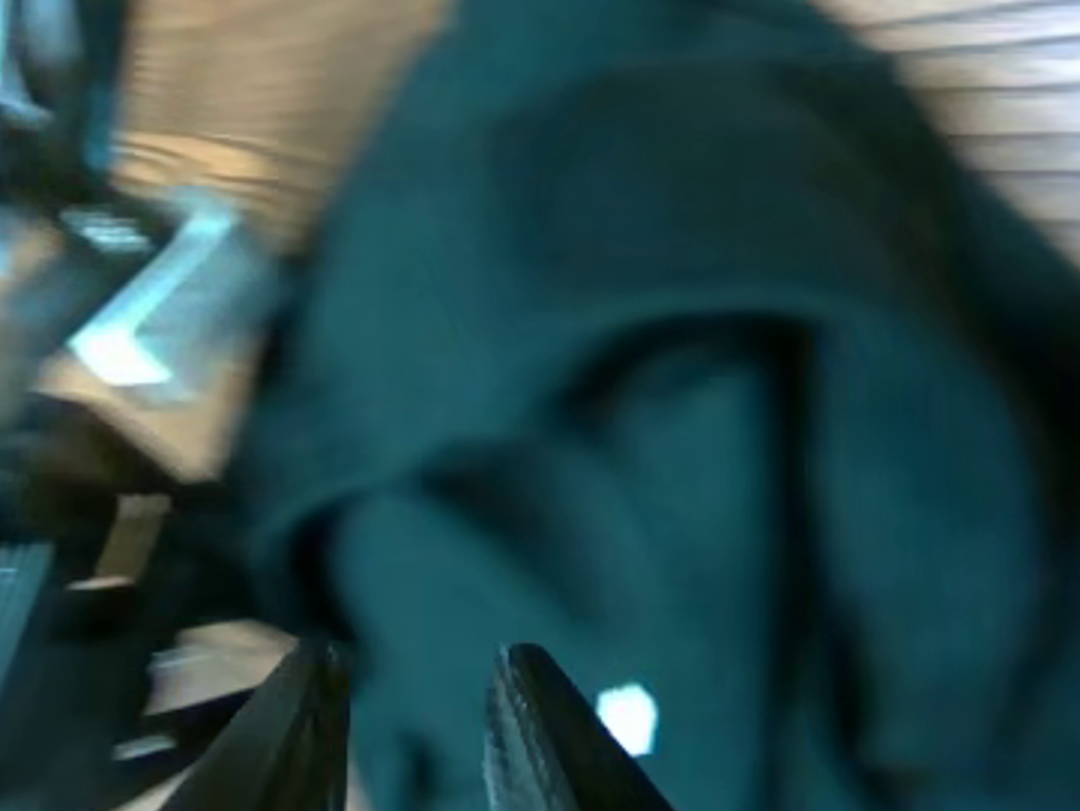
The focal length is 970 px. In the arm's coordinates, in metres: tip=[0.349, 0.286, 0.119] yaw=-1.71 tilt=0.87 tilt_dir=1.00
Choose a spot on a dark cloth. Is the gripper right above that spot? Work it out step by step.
Dark cloth: pixel (716, 420)
Where the gripper would land: (812, 524)
Error right in the image ≈ -0.015 m
Error up in the image ≈ 0.015 m
Image right, in the arm's axes = (cos(yaw), sin(yaw)) = (cos(-1.71), sin(-1.71)) = (-0.139, -0.990)
Image up, in the arm's axes = (-sin(yaw), cos(yaw)) = (0.990, -0.139)
Move = error right · image right + error up · image up = -0.015 · (-0.139, -0.990) + 0.015 · (0.990, -0.139) = (0.017, 0.013) m
Target = tip + move = (0.349, 0.286) + (0.017, 0.013) = (0.366, 0.299) m
Length of the move = √(0.017² + 0.013²) = 0.021 m
Lined up (within 0.02 m)? 0.021 ≥ 0.02, so no
